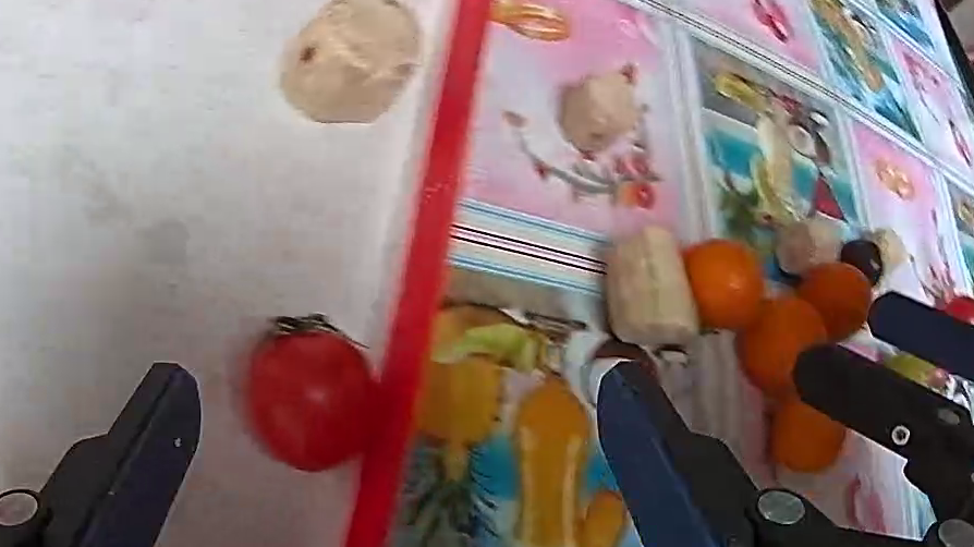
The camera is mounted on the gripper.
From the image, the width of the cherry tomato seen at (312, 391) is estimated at 3.0cm.
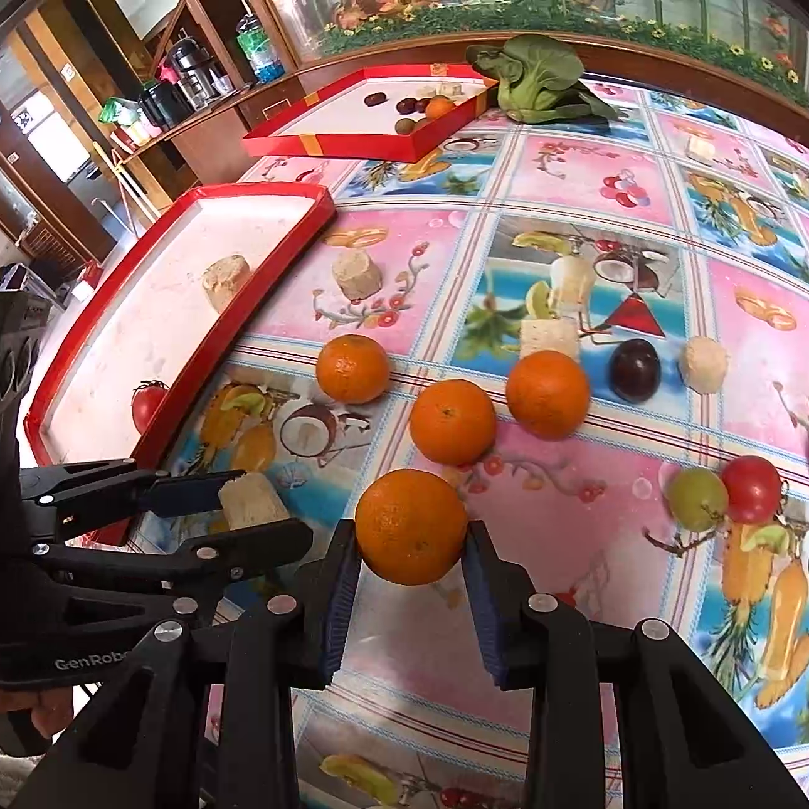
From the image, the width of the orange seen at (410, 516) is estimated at 3.3cm.
